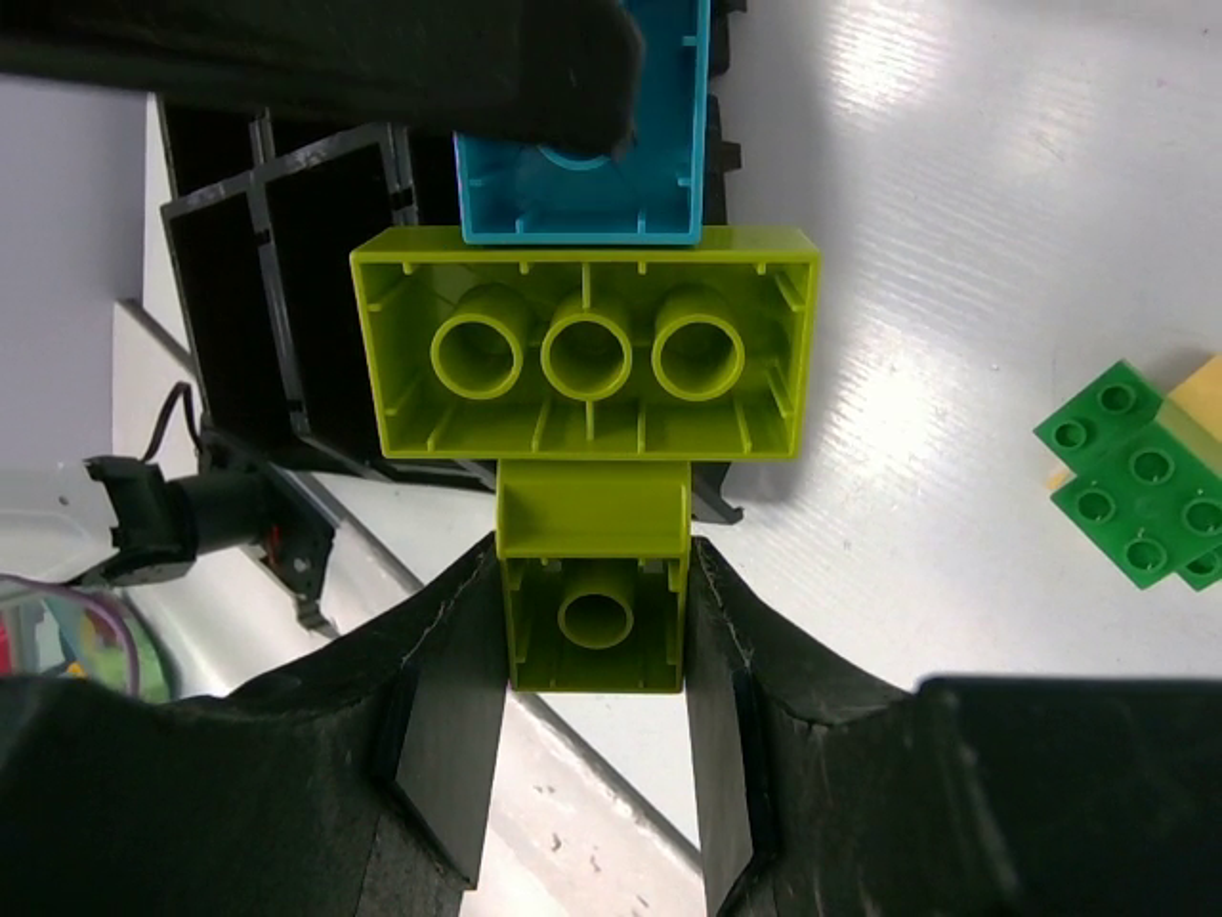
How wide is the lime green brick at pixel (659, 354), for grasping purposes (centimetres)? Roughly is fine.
3 cm.
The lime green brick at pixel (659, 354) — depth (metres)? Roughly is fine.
0.11 m.
